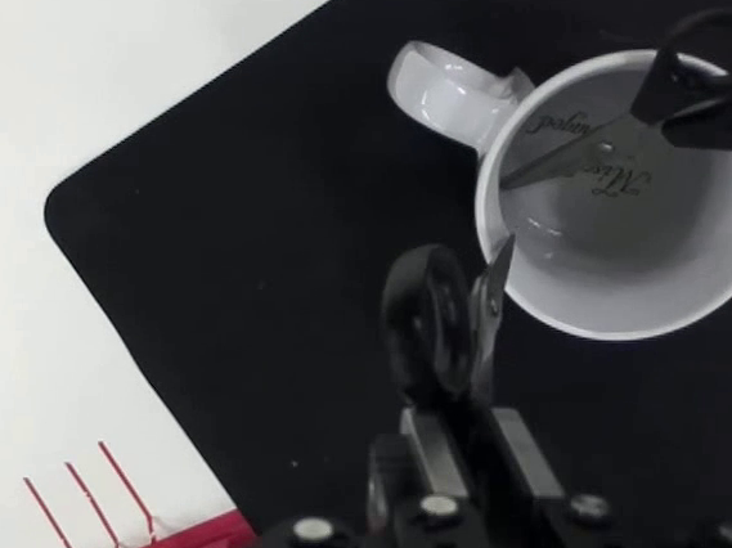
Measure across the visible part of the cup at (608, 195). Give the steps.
Physical span ≈ 13.6 cm
Opposite edges: (423, 42), (731, 297)
Span in the image = √((731 - 423)² + (297 - 42)²) = 400 px
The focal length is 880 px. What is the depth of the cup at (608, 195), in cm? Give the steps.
Depth = focal length · physical span / span in the image = 880 · 13.6 / 400 = 29.9 cm
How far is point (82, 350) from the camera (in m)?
0.434
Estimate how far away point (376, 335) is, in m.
0.402
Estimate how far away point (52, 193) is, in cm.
40.3
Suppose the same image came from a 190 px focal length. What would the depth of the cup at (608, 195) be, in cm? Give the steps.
Depth = focal length · physical span / span in the image = 190 · 13.6 / 400 = 6.5 cm
